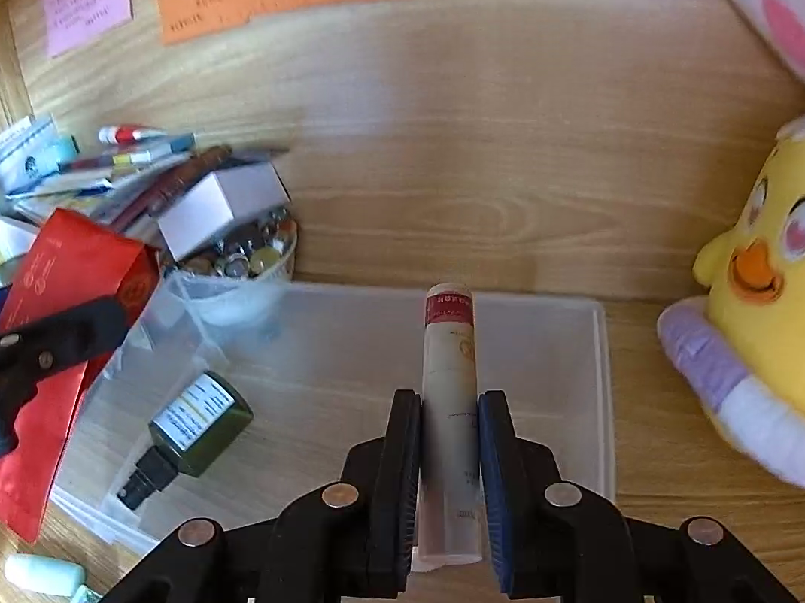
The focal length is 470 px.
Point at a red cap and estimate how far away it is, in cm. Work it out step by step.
Pixel: (448, 306)
Edge pixels: (425, 308), (472, 308)
Size in pixels = 472 - 425 = 47 px
Actual size: about 1.4 cm
Distance = focal length * actual size / size in pixels = 470 * 1.4 / 47 = 14.0 cm
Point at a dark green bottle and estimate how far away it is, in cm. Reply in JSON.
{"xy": [189, 425], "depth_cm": 21.4}
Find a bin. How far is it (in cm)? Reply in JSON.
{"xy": [595, 394], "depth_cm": 17.9}
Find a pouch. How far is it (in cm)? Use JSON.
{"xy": [74, 272], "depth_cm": 13.4}
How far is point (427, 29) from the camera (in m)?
0.247
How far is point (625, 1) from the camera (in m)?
0.207
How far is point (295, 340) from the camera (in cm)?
27.3
